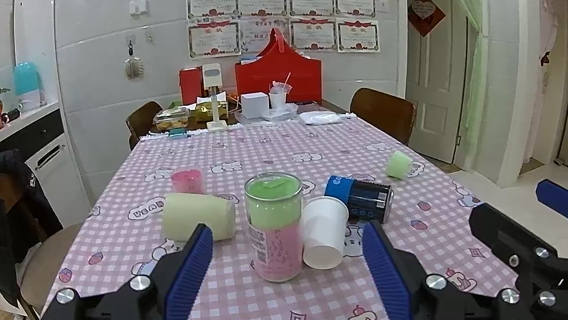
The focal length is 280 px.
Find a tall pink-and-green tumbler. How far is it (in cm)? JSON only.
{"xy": [275, 226], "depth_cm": 30.4}
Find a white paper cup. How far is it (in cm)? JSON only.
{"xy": [323, 232], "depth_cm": 35.3}
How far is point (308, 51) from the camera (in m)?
1.465
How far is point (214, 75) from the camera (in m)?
0.919
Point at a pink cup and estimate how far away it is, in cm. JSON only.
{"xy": [186, 181], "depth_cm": 47.3}
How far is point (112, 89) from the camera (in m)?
1.274
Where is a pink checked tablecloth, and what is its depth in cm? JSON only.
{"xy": [284, 309], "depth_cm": 29.9}
